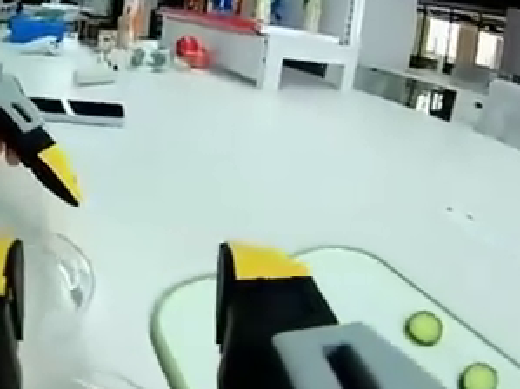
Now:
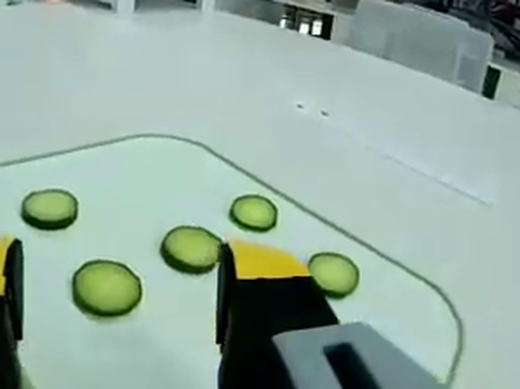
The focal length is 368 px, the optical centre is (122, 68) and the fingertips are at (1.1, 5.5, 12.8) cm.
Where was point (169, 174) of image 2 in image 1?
[353, 290]
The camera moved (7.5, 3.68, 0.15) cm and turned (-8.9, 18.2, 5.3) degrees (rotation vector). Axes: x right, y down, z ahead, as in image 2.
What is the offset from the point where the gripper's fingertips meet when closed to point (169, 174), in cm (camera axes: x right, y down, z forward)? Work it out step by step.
In image 1: (353, 290)
Lens distortion: too large to triangulate
Depth by eye ≈ 25.4 cm
Right of the camera ≈ 3.4 cm
Down from the camera ≈ 7.6 cm
Offset = (right, down, depth) − fingertips = (3.4, 7.6, 25.4) − (1.1, 5.5, 12.8) = (2.3, 2.1, 12.6) cm
Would the fingertips close on that exact spot? no
